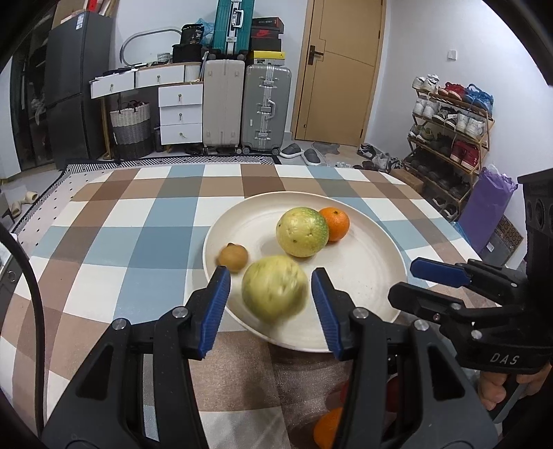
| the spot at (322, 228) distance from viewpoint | 0.187 metres |
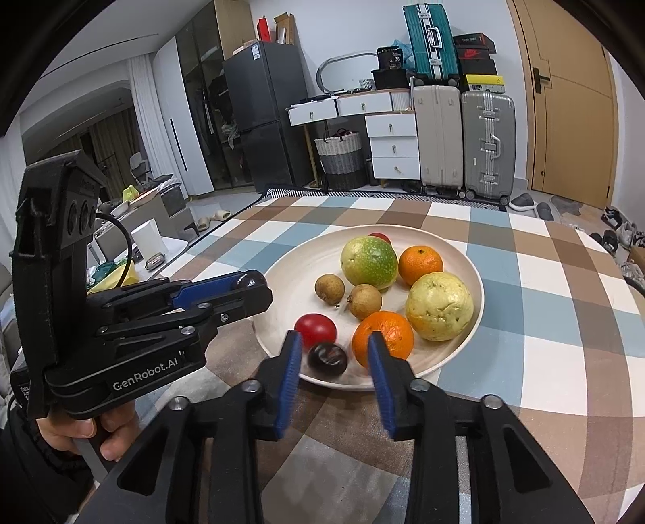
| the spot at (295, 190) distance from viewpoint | 2.068 metres |
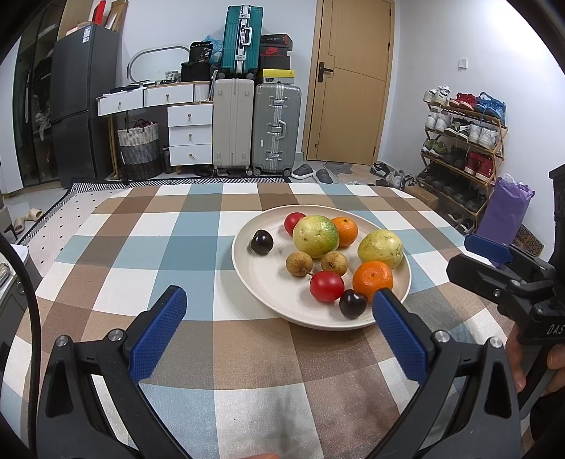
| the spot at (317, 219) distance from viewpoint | 0.235 metres |
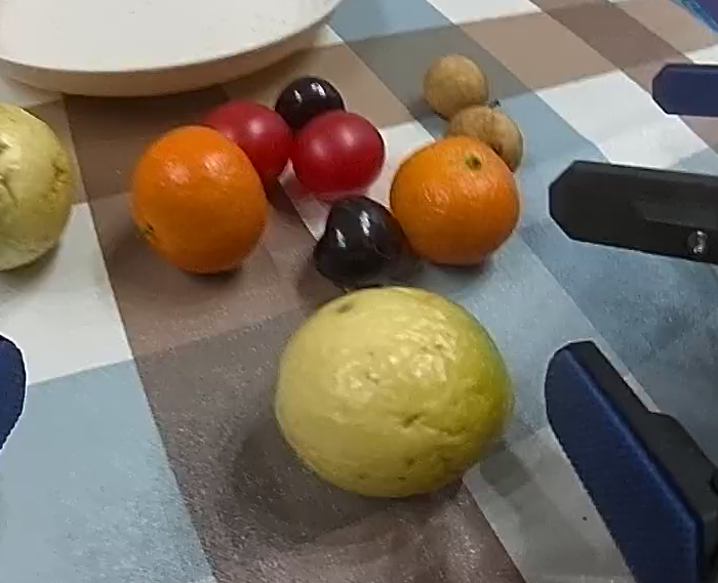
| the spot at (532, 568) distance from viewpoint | 0.145 metres |
